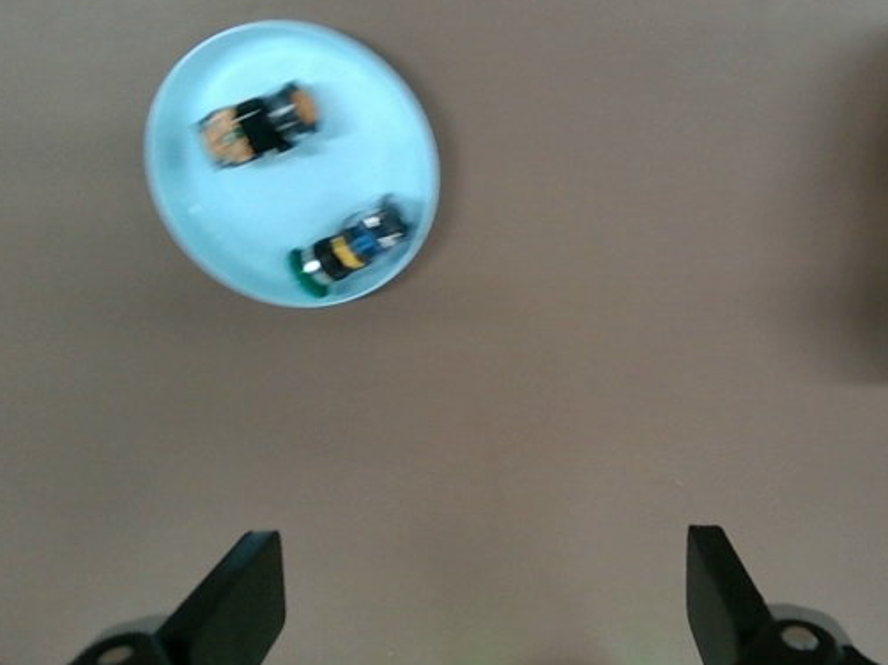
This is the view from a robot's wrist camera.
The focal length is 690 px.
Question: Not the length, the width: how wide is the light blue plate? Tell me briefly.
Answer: Looks like 0.187m.

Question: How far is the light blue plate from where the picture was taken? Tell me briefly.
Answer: Close to 0.469m.

